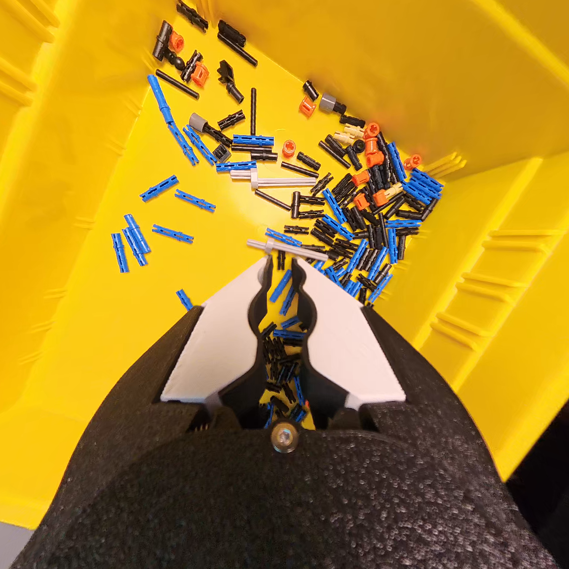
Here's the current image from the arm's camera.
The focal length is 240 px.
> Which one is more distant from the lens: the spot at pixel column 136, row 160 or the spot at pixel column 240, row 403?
spot at pixel column 136, row 160
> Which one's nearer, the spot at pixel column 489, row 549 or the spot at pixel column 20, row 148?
spot at pixel column 489, row 549
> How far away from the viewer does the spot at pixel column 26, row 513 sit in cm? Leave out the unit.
12.2
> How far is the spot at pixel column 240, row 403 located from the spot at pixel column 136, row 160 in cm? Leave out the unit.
14.5
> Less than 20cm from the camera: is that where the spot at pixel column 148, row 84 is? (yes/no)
yes
